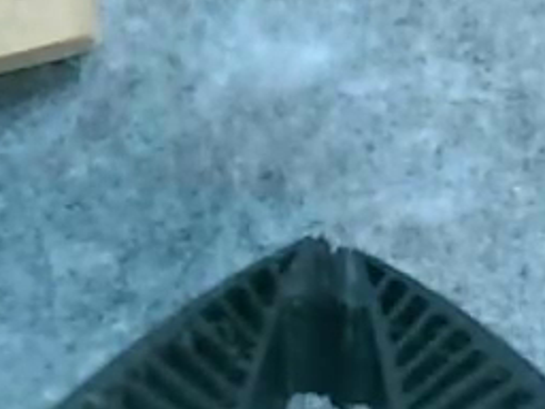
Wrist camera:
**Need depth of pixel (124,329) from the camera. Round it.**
about 6 in

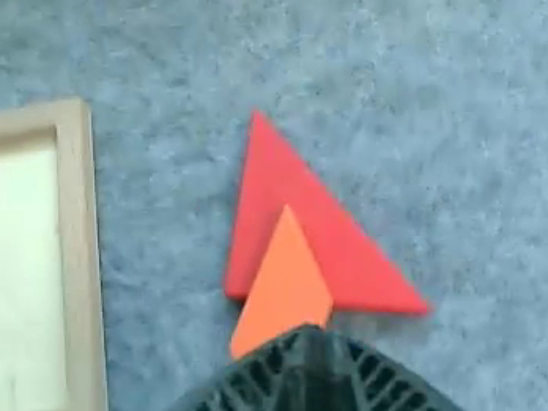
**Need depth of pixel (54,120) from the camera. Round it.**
about 11 in

